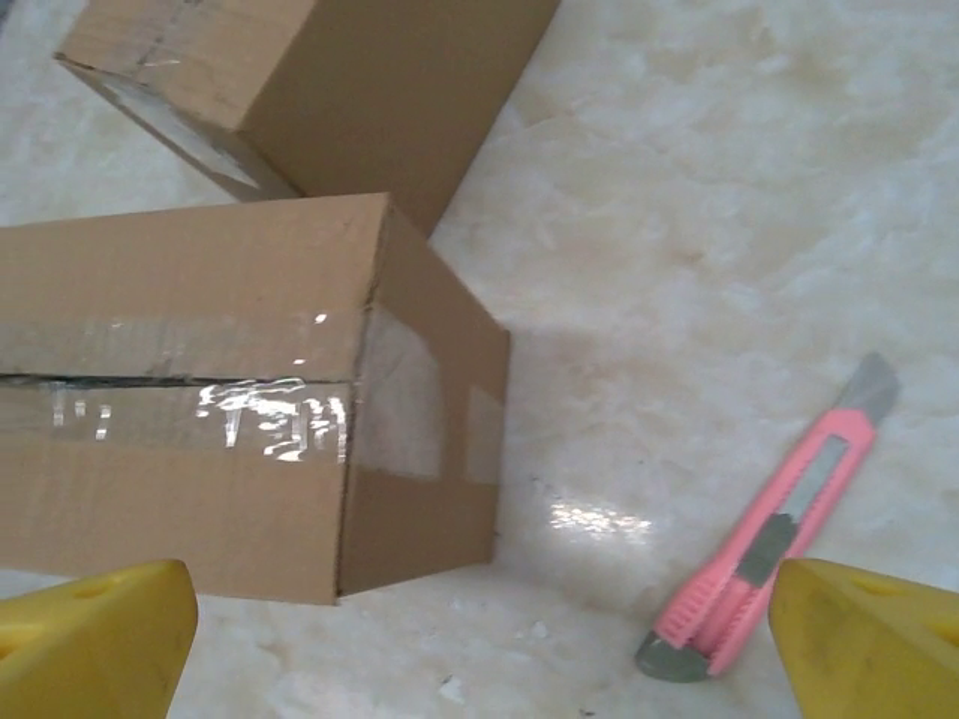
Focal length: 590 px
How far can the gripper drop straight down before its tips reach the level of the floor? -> 22.9 centimeters
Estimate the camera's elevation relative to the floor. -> 32.4 centimeters
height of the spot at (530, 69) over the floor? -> 0.0 centimeters
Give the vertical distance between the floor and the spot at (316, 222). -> 16.7 centimeters
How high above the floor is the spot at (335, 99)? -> 12.7 centimeters
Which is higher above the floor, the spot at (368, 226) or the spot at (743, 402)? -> the spot at (368, 226)
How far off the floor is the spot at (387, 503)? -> 13.6 centimeters
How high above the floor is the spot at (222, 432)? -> 16.5 centimeters
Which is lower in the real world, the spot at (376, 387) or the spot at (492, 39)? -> the spot at (492, 39)
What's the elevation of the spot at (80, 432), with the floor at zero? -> 16.5 centimeters
